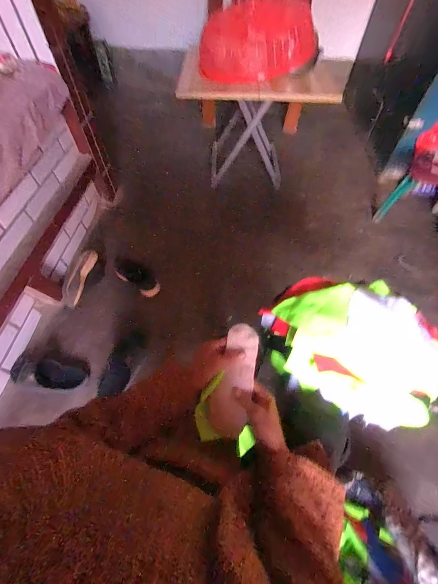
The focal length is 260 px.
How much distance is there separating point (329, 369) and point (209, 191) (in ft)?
4.065

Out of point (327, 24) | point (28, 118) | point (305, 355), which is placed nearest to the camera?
point (305, 355)

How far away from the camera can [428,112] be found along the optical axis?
1604 millimetres

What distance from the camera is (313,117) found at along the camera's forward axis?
177.3 centimetres

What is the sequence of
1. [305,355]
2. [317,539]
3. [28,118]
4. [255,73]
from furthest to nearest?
[255,73], [28,118], [305,355], [317,539]

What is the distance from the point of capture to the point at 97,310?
3.492 feet

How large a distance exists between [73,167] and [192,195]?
58.0 cm

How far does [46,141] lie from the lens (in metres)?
0.970

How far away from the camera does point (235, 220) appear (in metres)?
1.577

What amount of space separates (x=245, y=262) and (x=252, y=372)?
1.107 metres

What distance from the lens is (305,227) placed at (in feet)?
5.062

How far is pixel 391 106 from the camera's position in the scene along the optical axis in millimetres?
1585

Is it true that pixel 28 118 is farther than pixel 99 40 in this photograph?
No

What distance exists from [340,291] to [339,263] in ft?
3.422

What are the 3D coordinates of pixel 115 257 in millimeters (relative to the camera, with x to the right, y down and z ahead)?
(-464, -157, 1161)

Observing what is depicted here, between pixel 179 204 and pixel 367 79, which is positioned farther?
pixel 367 79

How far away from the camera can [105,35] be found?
1400 mm

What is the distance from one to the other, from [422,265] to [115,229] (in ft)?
4.911

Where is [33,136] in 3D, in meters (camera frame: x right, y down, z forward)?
(-0.633, -0.531, 0.880)

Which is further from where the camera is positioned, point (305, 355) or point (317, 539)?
point (305, 355)

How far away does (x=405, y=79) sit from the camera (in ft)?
4.972

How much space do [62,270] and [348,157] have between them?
74.08 inches

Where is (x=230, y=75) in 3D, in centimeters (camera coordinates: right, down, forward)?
(5.0, -92.9, 110.6)
